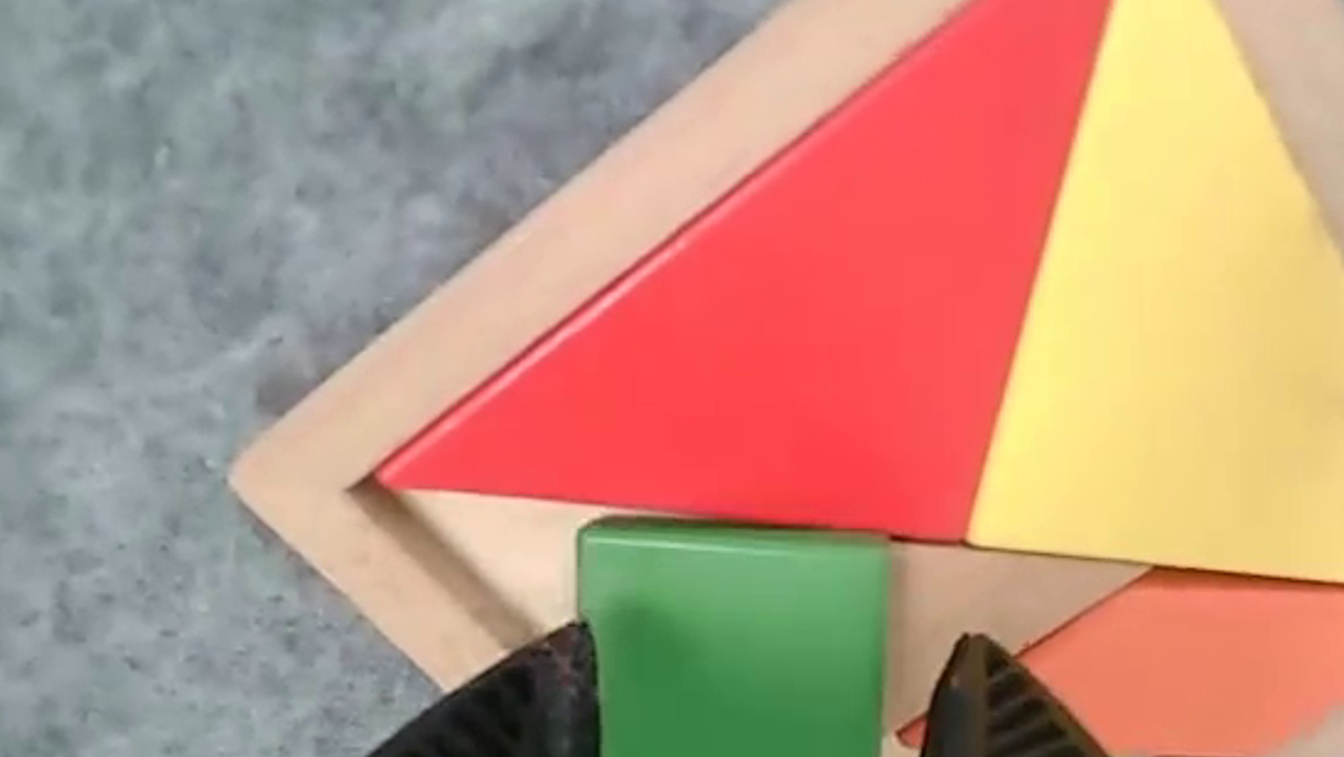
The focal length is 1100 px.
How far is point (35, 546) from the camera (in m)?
0.13
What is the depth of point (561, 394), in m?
0.12
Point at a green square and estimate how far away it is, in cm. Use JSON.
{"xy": [738, 635], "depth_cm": 12.8}
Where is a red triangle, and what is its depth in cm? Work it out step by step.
Position in the image: (799, 367)
Opposite edges: (749, 179), (980, 473)
Apparent size = sqrt((980 - 749)^2 + (473 - 179)^2) = 374 px
True size: about 4.3 cm
Depth = focal length * true size / apparent size = 1100 * 4.3 / 374 = 12.6 cm
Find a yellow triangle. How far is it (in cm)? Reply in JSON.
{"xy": [1207, 414], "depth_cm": 12.6}
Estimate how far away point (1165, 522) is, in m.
0.13
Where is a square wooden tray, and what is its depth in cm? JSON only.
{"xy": [460, 576], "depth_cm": 13.6}
